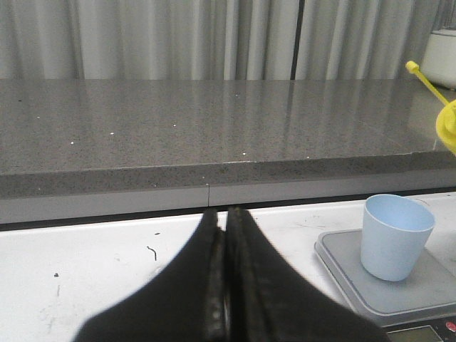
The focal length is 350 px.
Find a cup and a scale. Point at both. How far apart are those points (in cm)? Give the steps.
Cup: at (385, 258), depth ≈ 40.5 cm
Scale: at (414, 308), depth ≈ 38.9 cm
Difference in the image plane ≈ 5.6 cm
Depth difference = 40.5 - 38.9 = 1.6 cm
Straight-line distance = √(difference in the image plane² + depth difference²) = √(5.6² + 1.6²) = 5.8 cm
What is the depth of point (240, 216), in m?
0.11
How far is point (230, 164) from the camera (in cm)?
57.4
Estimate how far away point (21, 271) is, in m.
0.46
